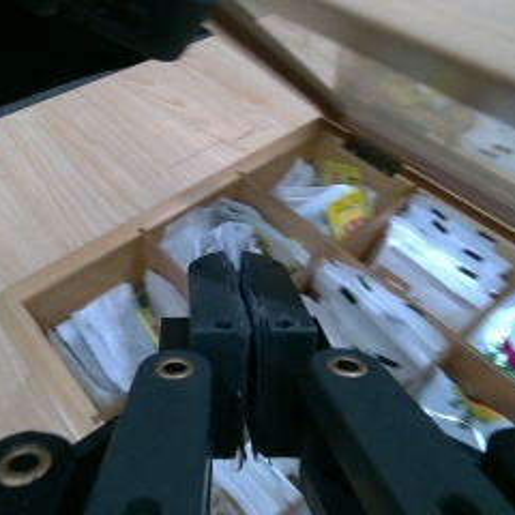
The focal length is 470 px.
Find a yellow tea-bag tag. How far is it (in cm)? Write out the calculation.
Location: (348, 209)
Edges: (330, 224), (368, 202)
Size in pixels = sqrt((368 - 330)^2 + (224 - 202)^2) = 44 px
Actual size ≈ 2.7 cm
Depth = focal length * actual size / size in pixels = 470 * 2.7 / 44 = 28.8 cm
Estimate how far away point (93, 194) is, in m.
0.361
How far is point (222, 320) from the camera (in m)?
0.081
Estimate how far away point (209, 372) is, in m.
0.070
